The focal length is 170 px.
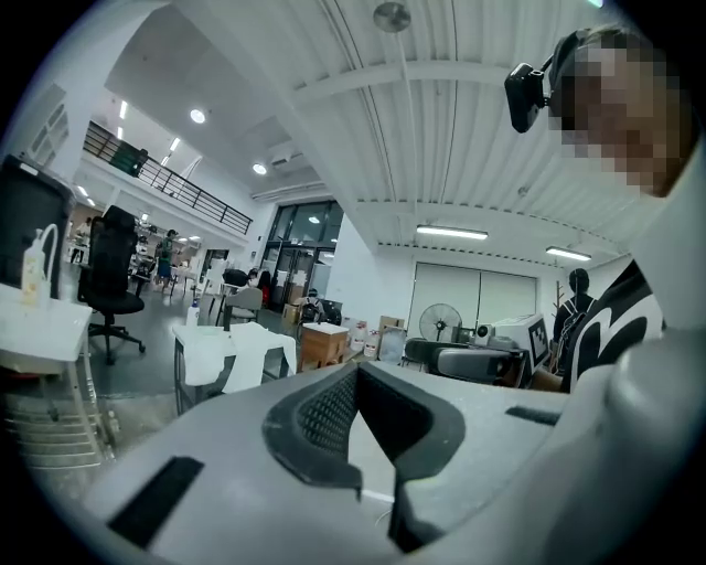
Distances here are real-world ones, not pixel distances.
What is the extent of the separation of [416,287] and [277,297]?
476.4 centimetres

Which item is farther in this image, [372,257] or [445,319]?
[372,257]

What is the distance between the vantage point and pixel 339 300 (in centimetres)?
476.3

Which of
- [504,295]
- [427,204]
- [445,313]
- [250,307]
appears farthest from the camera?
[504,295]

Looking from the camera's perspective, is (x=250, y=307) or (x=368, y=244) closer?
(x=250, y=307)

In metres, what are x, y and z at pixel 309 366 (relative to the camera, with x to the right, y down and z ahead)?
(-0.660, 1.289, 2.254)

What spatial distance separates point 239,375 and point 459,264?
4757 mm

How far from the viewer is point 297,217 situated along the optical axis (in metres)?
6.548

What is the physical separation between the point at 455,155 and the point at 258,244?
7155 millimetres

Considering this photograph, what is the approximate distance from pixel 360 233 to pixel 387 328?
7.275 ft

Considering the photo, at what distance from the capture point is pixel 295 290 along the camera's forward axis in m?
5.688

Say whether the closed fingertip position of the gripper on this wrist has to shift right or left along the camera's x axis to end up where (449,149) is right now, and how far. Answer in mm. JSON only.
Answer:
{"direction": "right", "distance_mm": 1023}

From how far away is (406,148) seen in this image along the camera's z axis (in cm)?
156.3

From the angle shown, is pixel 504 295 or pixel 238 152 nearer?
pixel 504 295

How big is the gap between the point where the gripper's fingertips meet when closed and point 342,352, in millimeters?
2453

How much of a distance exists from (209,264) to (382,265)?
9169 millimetres

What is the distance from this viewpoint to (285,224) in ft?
21.823

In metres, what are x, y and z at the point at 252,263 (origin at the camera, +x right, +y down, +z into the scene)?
(-4.230, -0.676, 6.289)

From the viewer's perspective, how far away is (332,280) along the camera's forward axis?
4966mm

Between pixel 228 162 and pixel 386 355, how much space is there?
8.929 metres

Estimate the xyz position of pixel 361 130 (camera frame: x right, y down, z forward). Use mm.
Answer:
(75, -1603, 1449)

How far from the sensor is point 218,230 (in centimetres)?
552.3

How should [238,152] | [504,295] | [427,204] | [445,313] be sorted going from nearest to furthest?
[427,204]
[445,313]
[504,295]
[238,152]

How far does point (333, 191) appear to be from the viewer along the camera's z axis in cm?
228.8

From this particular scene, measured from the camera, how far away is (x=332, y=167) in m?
1.881

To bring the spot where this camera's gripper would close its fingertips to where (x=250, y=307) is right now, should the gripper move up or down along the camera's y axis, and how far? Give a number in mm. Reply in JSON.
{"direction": "down", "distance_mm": 296}

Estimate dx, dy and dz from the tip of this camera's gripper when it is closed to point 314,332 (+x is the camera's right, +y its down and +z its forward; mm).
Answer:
(-493, 605, 1872)
